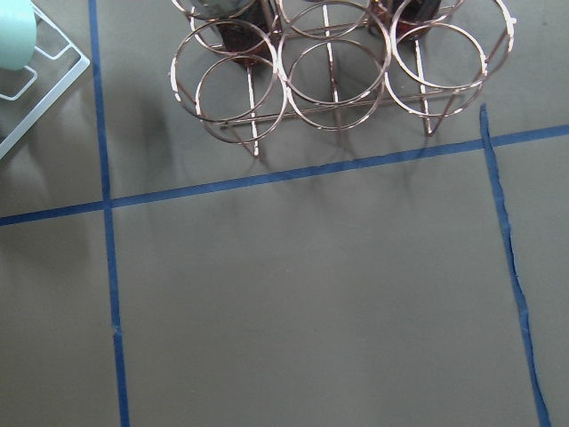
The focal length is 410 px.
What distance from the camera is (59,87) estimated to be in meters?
0.436

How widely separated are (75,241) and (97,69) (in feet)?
0.596

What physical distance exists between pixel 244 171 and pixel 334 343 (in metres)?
0.193

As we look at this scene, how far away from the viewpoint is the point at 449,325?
0.397 m

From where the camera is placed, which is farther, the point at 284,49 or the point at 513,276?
the point at 284,49

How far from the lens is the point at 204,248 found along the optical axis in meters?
0.419

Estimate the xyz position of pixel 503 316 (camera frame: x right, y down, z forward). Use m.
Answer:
(0.208, 0.096, 0.394)

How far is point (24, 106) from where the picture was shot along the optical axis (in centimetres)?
43.7

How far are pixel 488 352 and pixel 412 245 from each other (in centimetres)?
12.3

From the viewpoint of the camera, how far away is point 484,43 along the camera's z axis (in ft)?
1.339

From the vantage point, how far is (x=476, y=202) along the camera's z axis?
401 mm

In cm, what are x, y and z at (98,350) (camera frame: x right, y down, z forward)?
(-19.0, 13.8, 42.1)

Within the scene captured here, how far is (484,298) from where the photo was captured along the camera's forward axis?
39.6 centimetres

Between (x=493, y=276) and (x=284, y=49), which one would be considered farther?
(x=284, y=49)

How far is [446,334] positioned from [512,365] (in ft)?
0.220

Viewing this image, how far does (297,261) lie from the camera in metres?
0.411

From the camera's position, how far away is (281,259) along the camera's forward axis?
1.353 ft

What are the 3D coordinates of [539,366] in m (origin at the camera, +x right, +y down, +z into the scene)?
(0.240, 0.143, 0.389)

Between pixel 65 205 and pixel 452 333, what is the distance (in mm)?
411

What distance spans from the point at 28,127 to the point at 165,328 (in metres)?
0.259
